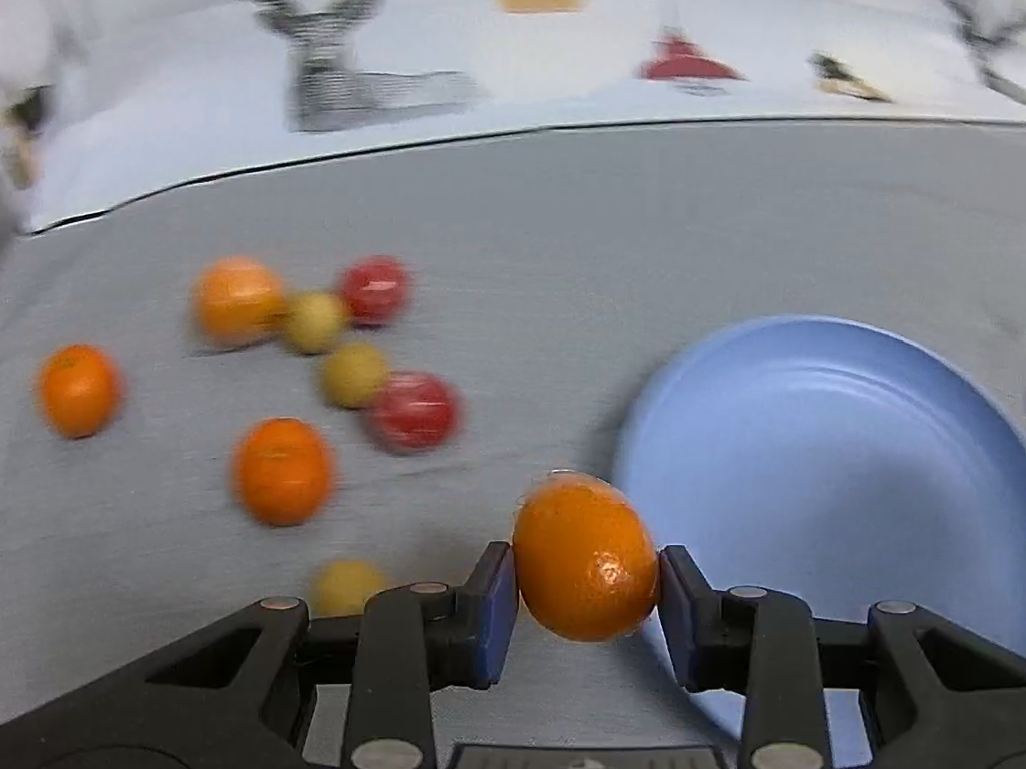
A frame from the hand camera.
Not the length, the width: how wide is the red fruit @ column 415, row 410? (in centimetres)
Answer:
About 3 centimetres, judging by the image.
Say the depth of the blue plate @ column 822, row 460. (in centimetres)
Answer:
That's 27 centimetres.
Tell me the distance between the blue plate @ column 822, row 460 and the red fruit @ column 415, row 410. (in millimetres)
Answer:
That's roughly 165 millimetres.
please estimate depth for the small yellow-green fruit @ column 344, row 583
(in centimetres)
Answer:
20 centimetres from the camera.
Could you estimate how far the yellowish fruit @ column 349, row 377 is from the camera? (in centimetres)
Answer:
Depth: 25 centimetres.
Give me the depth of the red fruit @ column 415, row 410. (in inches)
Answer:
Roughly 10 inches from the viewpoint.
